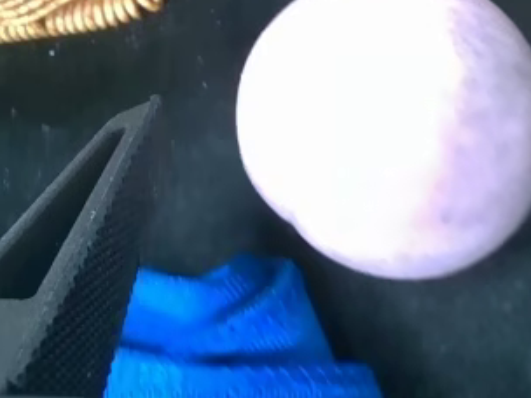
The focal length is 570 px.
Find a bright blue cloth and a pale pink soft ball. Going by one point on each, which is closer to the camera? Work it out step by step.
Bright blue cloth: at (227, 381), depth ≈ 12.7 cm
Pale pink soft ball: at (395, 123), depth ≈ 10.3 cm
Compare the depths: 10.3 < 12.7
Closer: pale pink soft ball
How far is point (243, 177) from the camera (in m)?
0.157
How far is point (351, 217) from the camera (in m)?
0.112
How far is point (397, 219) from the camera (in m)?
0.110
